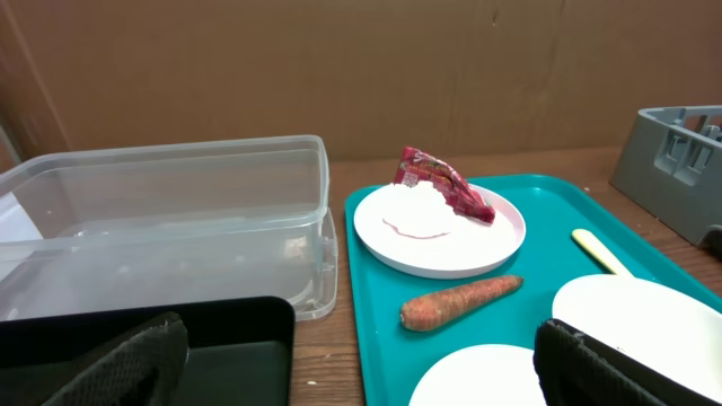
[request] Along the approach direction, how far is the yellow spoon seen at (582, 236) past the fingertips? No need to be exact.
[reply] Around 0.26 m.
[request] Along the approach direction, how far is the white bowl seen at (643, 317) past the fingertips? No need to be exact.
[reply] Around 0.14 m.
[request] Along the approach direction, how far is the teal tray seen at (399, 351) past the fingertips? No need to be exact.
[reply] Around 0.13 m.
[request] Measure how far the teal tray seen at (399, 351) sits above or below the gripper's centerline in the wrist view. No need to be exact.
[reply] Down: 0.15 m.
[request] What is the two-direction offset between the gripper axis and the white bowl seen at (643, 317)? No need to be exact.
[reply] Right: 0.21 m and down: 0.12 m.
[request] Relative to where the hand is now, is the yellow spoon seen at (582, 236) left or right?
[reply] Right.
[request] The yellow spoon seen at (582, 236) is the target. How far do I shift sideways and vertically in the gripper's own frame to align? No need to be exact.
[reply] Right: 0.23 m and down: 0.13 m.
